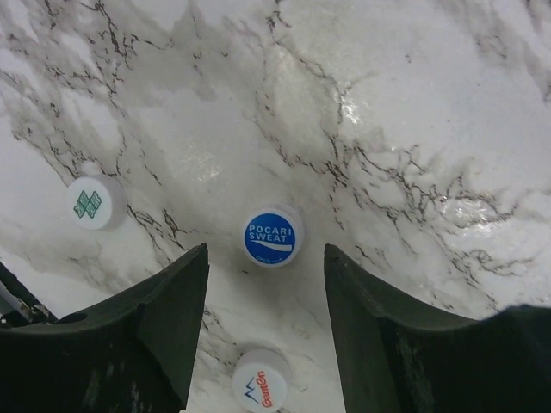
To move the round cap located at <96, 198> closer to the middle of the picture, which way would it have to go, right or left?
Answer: right
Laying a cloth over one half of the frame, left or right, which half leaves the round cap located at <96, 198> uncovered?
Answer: right
